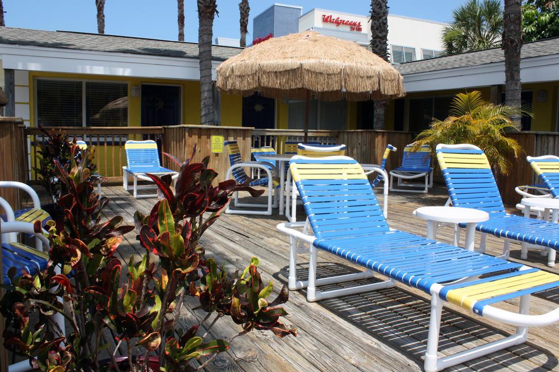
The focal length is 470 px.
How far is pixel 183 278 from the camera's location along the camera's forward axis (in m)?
1.42

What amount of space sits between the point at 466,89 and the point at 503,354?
1078 cm

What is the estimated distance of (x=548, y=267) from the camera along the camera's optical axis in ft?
14.4

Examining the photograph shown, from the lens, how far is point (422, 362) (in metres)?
2.53

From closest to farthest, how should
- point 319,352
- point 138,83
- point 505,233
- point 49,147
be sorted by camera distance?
point 319,352
point 505,233
point 49,147
point 138,83

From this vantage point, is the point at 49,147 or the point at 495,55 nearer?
the point at 49,147

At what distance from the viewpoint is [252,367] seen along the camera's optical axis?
2.43 m

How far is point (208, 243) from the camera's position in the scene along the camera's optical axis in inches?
196

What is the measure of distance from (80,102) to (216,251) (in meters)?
8.76

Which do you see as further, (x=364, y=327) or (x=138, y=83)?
(x=138, y=83)

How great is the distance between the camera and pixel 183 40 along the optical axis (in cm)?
2475

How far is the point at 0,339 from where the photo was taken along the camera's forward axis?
60.2 inches

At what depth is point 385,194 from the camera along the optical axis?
595 centimetres

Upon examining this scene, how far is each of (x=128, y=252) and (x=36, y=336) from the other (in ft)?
10.2

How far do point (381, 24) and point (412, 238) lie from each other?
9412 mm

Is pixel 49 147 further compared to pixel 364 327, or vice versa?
pixel 49 147

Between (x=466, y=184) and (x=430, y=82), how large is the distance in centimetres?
843

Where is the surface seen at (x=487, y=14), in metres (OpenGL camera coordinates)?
(9.63, 7.94, -21.65)

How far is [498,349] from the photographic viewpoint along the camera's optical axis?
267cm

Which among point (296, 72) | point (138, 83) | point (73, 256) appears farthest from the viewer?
point (138, 83)

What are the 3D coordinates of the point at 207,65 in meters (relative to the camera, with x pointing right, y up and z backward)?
(-1.60, 2.68, -10.37)

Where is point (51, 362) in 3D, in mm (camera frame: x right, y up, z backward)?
(-646, -502, -1327)

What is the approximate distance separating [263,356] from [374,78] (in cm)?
497
